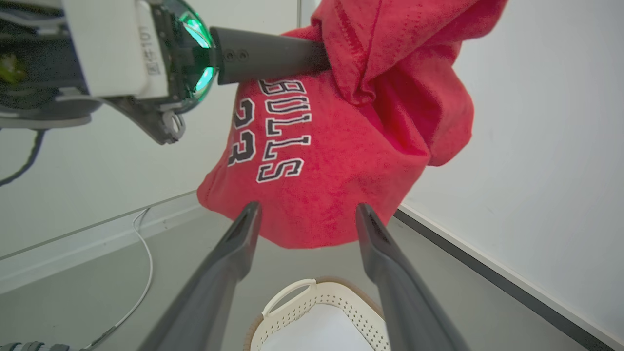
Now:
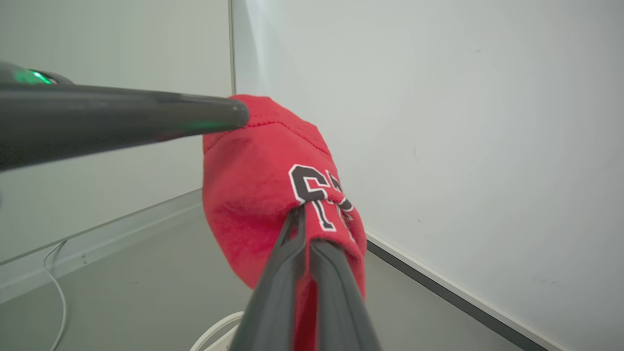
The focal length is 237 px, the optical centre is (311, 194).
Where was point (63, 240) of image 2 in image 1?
[148, 207]
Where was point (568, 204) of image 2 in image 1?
out of view
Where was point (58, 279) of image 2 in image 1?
[145, 239]
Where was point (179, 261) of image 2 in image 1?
hidden
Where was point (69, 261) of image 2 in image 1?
[153, 225]
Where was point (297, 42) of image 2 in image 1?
hidden
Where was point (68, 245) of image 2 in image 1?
[152, 211]
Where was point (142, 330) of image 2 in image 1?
hidden
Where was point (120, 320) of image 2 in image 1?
hidden
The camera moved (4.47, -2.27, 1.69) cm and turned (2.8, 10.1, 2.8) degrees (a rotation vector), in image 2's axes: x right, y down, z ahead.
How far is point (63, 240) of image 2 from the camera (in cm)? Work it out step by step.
In image 1: (148, 207)
Lens distortion: too large to triangulate
Depth by eye ≈ 55.4 cm
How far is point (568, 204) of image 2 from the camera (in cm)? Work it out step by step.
In image 1: out of view, so can't triangulate
Depth by eye ≈ 34.1 cm
